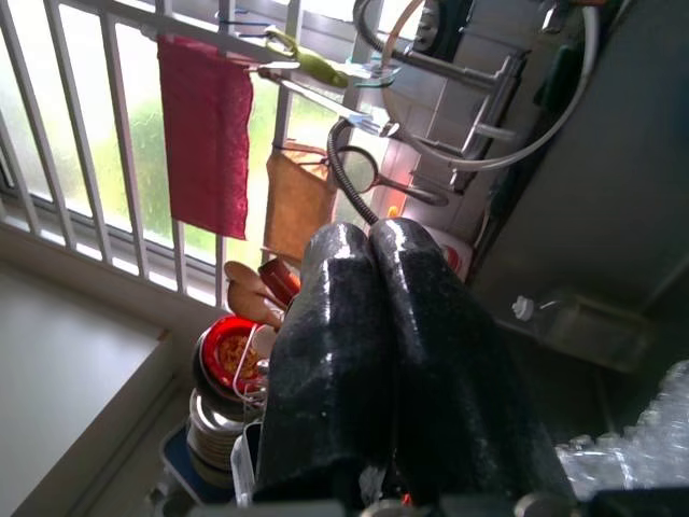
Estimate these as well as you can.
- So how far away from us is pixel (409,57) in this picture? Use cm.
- 53 cm
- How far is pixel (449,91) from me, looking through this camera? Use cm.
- 53 cm
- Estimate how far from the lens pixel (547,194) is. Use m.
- 0.52 m
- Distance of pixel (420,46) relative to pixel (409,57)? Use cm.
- 2 cm
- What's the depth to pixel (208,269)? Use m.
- 1.18 m
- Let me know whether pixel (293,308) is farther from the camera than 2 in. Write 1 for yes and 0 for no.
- 1
